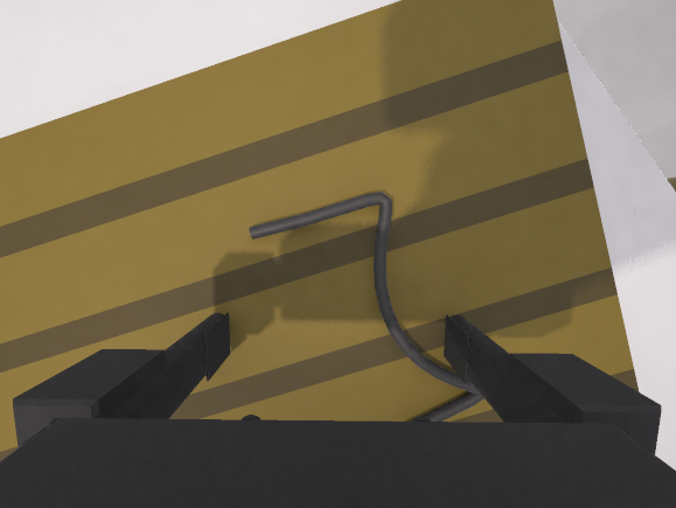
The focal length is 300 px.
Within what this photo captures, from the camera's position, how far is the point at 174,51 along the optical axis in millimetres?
134

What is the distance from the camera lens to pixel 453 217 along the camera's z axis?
13.9 centimetres

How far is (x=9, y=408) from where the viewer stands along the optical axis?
0.489 ft

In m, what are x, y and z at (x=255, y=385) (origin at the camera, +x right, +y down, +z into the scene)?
(-0.040, 0.064, 0.147)

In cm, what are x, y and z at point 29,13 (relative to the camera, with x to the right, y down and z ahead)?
(-13.4, -10.4, 13.2)

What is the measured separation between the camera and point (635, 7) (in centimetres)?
100.0

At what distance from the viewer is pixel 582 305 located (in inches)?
5.62

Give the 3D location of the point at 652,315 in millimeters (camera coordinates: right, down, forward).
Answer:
(150, 30, 146)

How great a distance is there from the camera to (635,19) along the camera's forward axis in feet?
3.293

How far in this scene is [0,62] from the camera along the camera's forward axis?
135 mm

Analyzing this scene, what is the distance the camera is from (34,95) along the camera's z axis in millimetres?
136

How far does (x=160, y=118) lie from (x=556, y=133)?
174 millimetres

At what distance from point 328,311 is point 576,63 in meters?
0.155

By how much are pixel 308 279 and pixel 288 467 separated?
0.323 ft

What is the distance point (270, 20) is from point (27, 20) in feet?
0.347

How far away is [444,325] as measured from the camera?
5.67 inches
